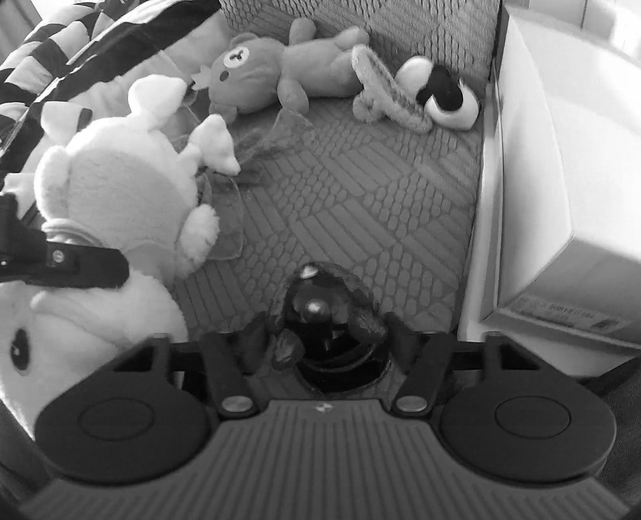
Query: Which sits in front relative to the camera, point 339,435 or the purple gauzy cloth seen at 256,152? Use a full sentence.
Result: Of point 339,435 and the purple gauzy cloth seen at 256,152, the lower depth value goes to point 339,435.
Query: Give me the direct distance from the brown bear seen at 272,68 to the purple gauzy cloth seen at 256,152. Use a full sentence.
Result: The brown bear seen at 272,68 and the purple gauzy cloth seen at 256,152 are 10.9 cm apart.
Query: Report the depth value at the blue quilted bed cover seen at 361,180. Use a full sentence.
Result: The estimated depth of the blue quilted bed cover seen at 361,180 from the camera is 26.5 cm.
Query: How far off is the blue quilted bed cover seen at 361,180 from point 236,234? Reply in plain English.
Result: Straight-line distance, point 236,234 to the blue quilted bed cover seen at 361,180: 12.4 cm.
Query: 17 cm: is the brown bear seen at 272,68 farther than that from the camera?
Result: Yes.
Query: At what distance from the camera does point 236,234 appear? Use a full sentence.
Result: From the viewpoint of this photo, point 236,234 is 26.1 cm away.
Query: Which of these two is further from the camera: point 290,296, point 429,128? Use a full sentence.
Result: Seen from the camera, of point 290,296 and point 429,128 the further one is point 429,128.
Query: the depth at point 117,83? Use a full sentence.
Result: From the viewpoint of this photo, point 117,83 is 25.2 cm away.
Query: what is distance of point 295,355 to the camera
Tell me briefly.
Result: The picture puts point 295,355 at a depth of 10.4 cm.
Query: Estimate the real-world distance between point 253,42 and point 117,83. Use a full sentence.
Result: The vector from point 253,42 to point 117,83 has a length of 18.0 cm.
